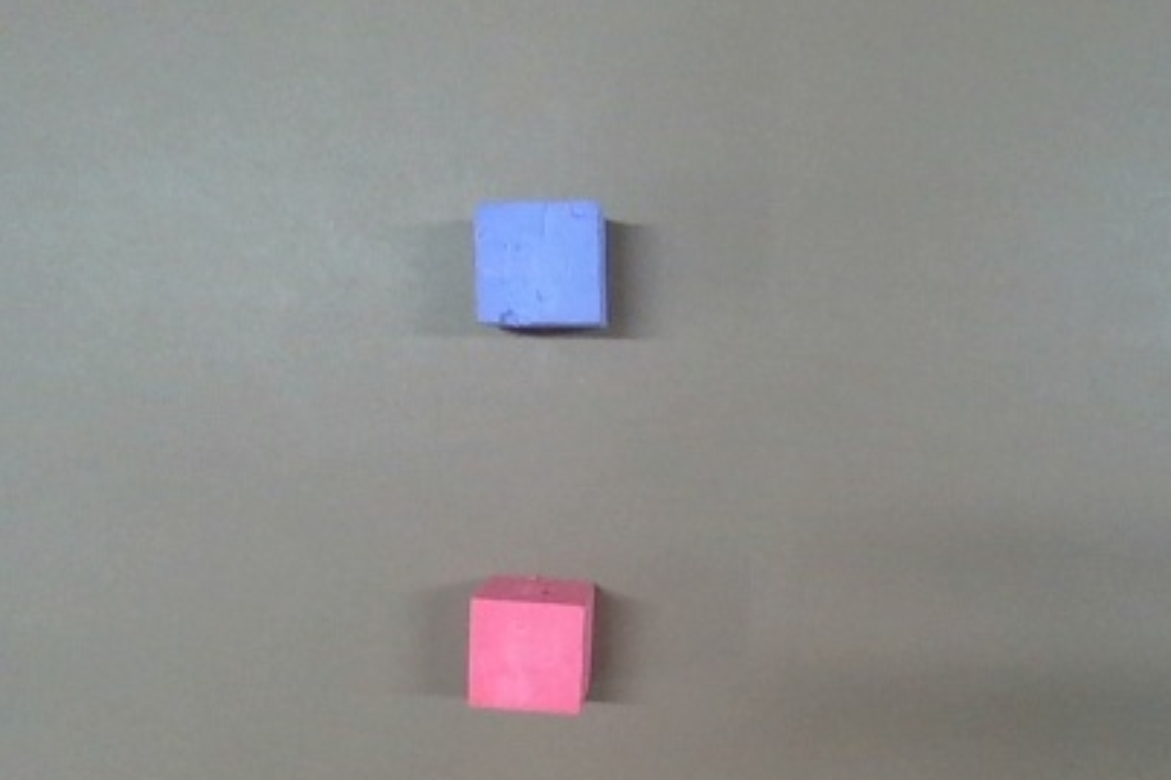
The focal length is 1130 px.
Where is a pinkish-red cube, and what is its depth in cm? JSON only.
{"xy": [534, 648], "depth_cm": 58.9}
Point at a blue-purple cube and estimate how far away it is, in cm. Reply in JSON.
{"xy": [543, 265], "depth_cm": 55.6}
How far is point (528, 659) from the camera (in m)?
0.590
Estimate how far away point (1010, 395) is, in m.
0.619
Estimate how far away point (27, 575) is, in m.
0.650
